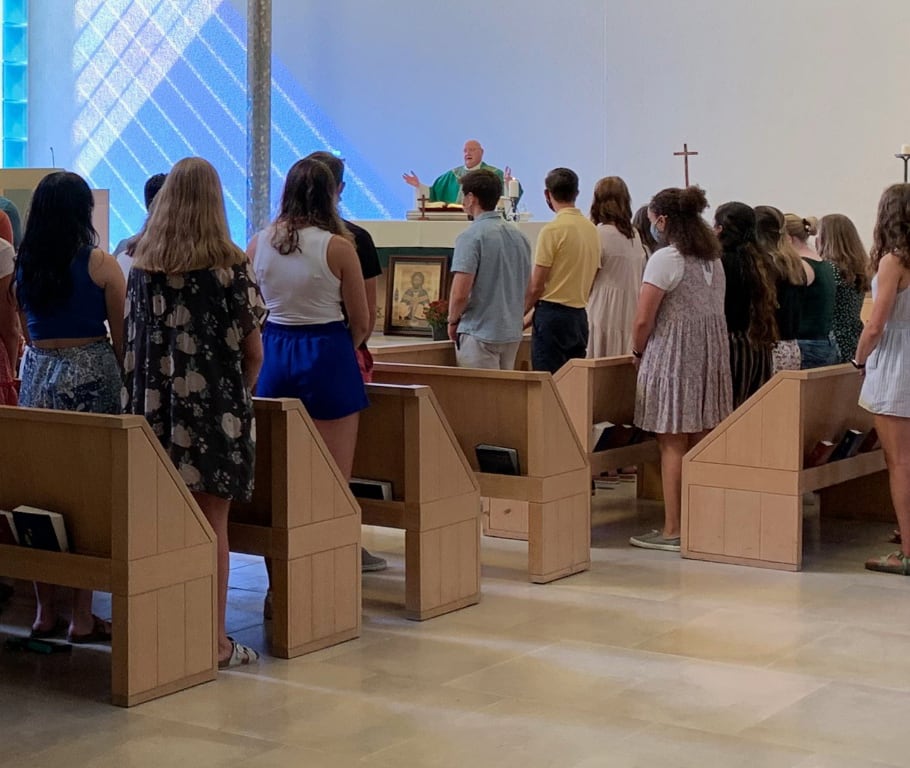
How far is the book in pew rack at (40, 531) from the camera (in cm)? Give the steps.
Edges: (14, 524), (67, 533)
Physical size ≈ 14.9 cm
Size in pixels = sqrt((67 - 14)^2 + (533 - 524)^2) = 54 px
Focal length ≈ 1550 px
Distance = focal length * physical size / size in pixels = 1550 * 14.9 / 54 = 427.7 cm
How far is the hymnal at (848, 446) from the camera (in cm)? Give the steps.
Edges: (857, 429), (838, 460)
Physical size ≈ 15.3 cm
Size in pixels = sqrt((857 - 838)^2 + (460 - 429)^2) = 36 px
Distance = focal length * physical size / size in pixels = 1550 * 15.3 / 36 = 658.8 cm
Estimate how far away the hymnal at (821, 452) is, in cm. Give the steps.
Edges: (826, 440), (812, 467)
Physical size ≈ 12.7 cm
Size in pixels = sqrt((826 - 812)^2 + (467 - 440)^2) = 30 px
Distance = focal length * physical size / size in pixels = 1550 * 12.7 / 30 = 656.2 cm
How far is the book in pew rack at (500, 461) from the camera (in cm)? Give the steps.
Edges: (476, 458), (520, 462)
Physical size ≈ 16.6 cm
Size in pixels = sqrt((520 - 476)^2 + (462 - 458)^2) = 44 px
Distance = focal length * physical size / size in pixels = 1550 * 16.6 / 44 = 584.8 cm
